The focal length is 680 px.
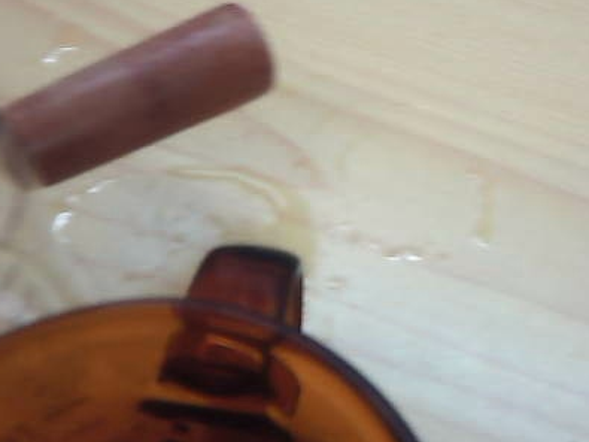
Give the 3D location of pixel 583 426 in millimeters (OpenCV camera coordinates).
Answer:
(55, 39, 125)

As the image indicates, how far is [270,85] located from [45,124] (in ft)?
0.132

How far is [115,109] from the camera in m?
0.115

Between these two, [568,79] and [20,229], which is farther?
[568,79]

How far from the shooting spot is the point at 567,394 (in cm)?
12.8

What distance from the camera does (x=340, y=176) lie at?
0.529 feet

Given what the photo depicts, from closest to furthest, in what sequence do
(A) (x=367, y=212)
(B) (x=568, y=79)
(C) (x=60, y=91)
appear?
(C) (x=60, y=91) → (A) (x=367, y=212) → (B) (x=568, y=79)

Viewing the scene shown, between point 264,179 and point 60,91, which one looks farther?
point 264,179

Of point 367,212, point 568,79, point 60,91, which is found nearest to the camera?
point 60,91

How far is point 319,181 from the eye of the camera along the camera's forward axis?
6.32 inches

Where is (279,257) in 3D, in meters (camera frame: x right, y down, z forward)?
(-0.003, 0.008, 0.145)

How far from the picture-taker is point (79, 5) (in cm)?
19.9

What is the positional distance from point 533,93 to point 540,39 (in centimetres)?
2.3

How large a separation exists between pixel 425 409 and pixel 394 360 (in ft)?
0.037

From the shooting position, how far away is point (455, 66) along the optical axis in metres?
0.184

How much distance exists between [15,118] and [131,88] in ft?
0.059

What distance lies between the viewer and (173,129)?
12.3cm

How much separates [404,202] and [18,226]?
85 mm

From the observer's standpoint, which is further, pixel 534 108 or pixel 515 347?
pixel 534 108

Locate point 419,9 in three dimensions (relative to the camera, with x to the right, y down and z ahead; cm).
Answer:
(3.7, -6.3, 19.8)

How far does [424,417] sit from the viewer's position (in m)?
0.127

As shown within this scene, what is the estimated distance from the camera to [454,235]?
15.1cm

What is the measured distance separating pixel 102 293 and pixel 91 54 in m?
0.074
